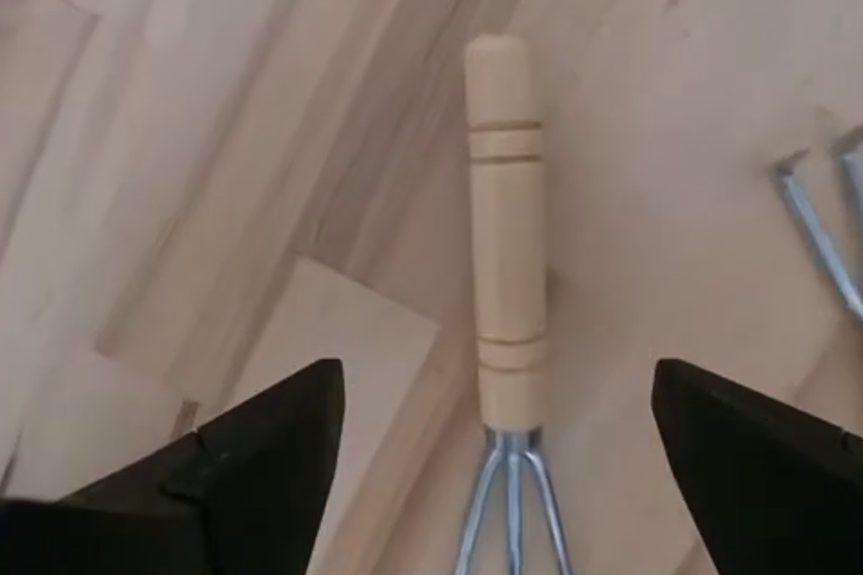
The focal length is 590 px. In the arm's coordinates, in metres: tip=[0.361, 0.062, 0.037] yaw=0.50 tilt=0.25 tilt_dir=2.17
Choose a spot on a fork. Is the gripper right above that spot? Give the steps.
Fork: at (501, 374)
Where the gripper would land: (496, 353)
Offset right in the image: about 0.002 m
Offset up in the image: about -0.005 m
Image right, in the arm's axes = (cos(yaw), sin(yaw)) = (cos(0.50), sin(0.50)) = (0.878, 0.479)
Image up, in the arm's axes = (-sin(yaw), cos(yaw)) = (-0.479, 0.878)
Move = offset right * image right + offset up * image up = 0.002 * (0.878, 0.479) + (-0.005) * (-0.479, 0.878) = (0.004, -0.003) m
New position = tip + move = (0.361, 0.062) + (0.004, -0.003) = (0.365, 0.059) m
Length of the move = sqrt(0.004^2 + (-0.003)^2) = 0.005 m
Lined up (within 0.02 m)? 0.005 < 0.02, so yes
